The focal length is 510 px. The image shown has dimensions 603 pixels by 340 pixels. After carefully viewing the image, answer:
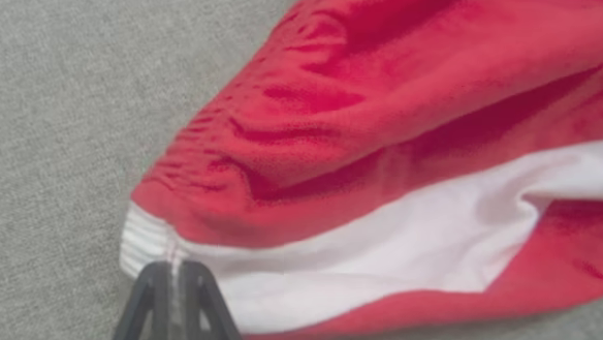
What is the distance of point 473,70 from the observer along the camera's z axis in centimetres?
11.9

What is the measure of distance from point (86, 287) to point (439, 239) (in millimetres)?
87

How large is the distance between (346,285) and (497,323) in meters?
0.046

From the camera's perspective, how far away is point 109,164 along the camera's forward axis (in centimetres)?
13.7

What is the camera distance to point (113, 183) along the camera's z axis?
13.4cm

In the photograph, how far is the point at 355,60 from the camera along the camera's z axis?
0.392 feet

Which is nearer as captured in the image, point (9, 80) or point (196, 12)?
point (9, 80)

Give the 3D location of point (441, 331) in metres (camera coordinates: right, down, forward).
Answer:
(0.034, 0.040, 0.132)

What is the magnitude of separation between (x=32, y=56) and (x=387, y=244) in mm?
126

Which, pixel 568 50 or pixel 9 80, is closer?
pixel 568 50

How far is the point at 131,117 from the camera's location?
0.491ft

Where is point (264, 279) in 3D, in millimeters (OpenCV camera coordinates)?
(-8, 23, 108)

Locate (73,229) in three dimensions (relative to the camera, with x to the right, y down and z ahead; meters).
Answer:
(-0.058, 0.015, 0.123)

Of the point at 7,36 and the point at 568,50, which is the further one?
the point at 7,36

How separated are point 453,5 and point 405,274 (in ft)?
0.213

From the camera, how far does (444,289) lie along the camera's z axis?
0.417 ft

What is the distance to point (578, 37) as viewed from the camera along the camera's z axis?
0.133 metres

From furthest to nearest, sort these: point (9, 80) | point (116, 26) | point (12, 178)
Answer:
point (116, 26)
point (9, 80)
point (12, 178)

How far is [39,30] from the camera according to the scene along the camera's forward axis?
168 millimetres

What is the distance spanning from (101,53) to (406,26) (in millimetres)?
96

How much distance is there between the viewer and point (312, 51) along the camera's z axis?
113 mm

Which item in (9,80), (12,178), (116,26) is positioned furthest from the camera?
(116,26)

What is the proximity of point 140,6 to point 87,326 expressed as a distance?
0.400 feet
